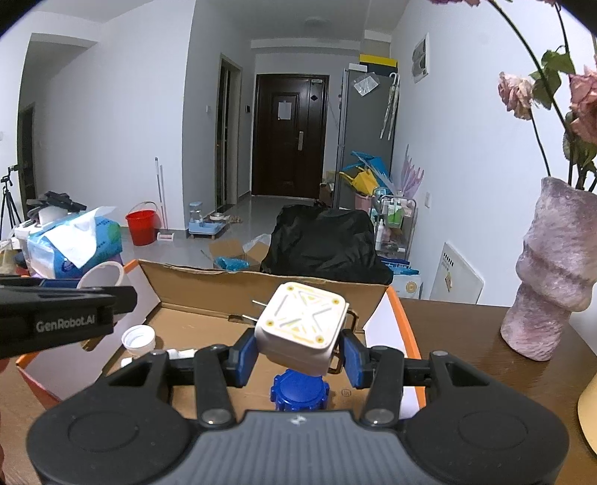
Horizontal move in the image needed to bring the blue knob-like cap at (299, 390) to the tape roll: left.
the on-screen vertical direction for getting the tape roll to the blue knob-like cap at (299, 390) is down
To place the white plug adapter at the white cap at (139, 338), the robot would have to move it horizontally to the left in the image.
